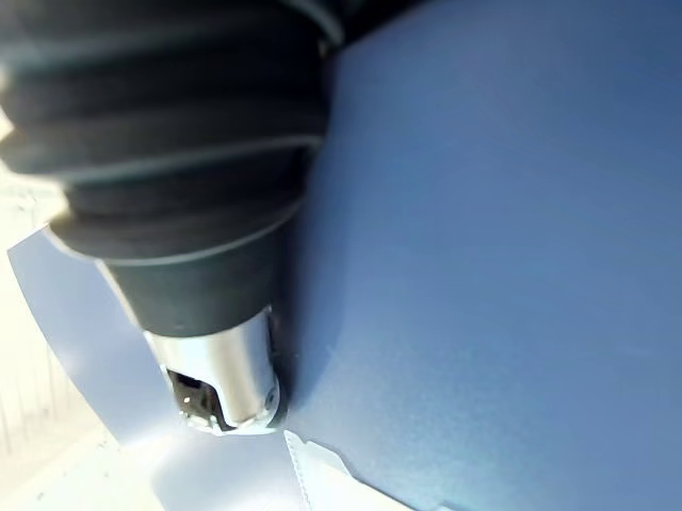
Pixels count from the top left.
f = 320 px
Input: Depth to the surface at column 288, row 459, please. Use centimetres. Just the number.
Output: 13
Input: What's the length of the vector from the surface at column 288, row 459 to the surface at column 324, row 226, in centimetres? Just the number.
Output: 11
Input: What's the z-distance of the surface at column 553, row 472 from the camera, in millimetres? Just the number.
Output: 76
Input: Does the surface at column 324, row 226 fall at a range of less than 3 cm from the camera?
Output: no
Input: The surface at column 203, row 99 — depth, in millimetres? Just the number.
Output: 53
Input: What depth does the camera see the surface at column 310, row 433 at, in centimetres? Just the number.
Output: 11
